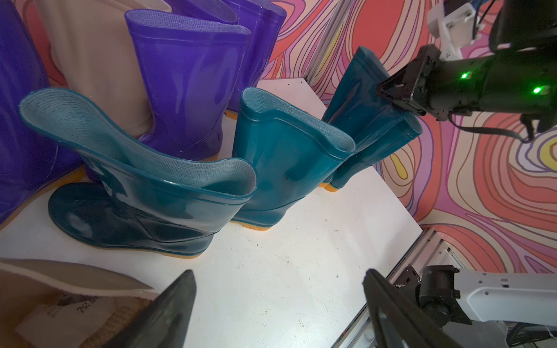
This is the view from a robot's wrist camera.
1. How should the gripper move sideways to get away from the glossy beige rubber boot at (93, 52): to the left or to the right?
right
2. For the glossy beige rubber boot at (93, 52), the stationary target, which direction must the dark teal rubber boot at (294, 149) be moved horizontally in the image?
left
3. As the frame is displayed, does the dark teal rubber boot at (294, 149) sit down or up from the glossy beige rubber boot at (93, 52)?
down
4. After the gripper moves 80mm in its pointing direction, are the fingertips short of the point level with the dark teal rubber boot at (294, 149)? Write 1 for yes and 0 for no.
1
